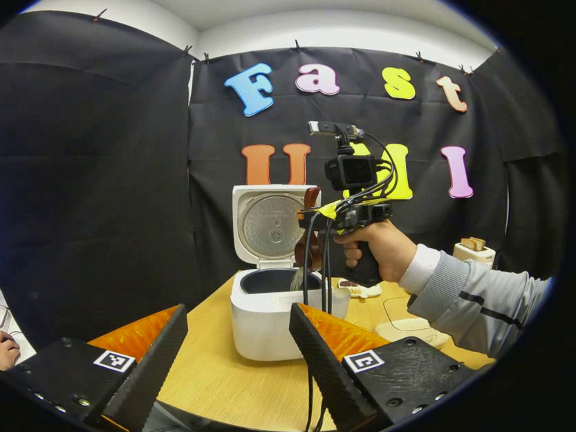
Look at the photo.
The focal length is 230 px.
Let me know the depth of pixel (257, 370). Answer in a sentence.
Its depth is about 0.333 m.

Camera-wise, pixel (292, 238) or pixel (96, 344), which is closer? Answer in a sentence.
The closer one is pixel (96, 344).

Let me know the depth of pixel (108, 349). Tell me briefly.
Somewhere near 0.058 m.

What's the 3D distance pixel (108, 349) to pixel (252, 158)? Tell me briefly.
Straight line: 1.014 m.

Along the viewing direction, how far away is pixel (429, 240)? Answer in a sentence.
I'd say 0.917 m.

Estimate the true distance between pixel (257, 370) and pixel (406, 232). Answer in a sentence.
It comes to 0.901 m.

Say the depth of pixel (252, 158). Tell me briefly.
Estimated at 0.995 m.

